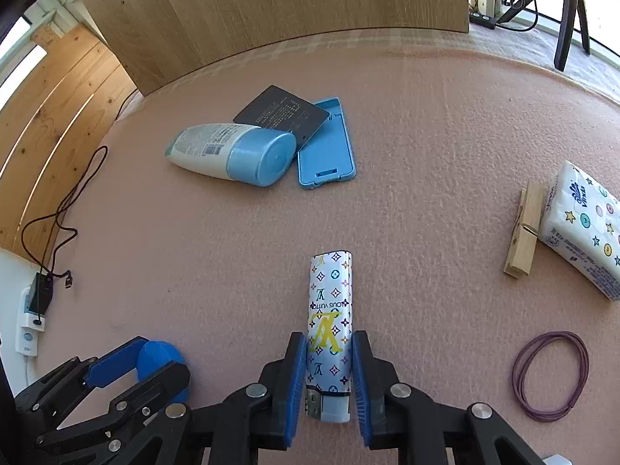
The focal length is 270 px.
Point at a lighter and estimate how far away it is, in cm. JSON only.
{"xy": [330, 330], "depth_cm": 11.4}
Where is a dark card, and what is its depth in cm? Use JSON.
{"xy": [280, 115], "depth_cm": 17.8}
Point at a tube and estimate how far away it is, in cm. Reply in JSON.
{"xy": [226, 153], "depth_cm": 15.2}
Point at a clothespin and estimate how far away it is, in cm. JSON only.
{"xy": [526, 235], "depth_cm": 10.7}
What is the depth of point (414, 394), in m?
0.076
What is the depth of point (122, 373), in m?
0.133
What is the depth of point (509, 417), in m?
0.095
